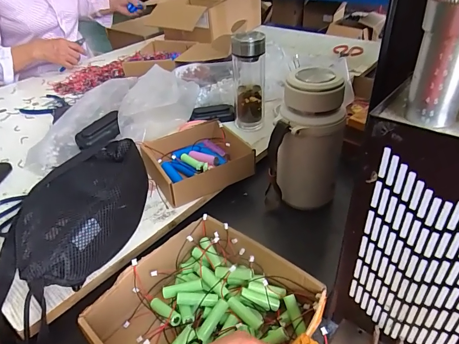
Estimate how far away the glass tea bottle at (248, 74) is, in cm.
69.0
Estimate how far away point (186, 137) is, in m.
0.577
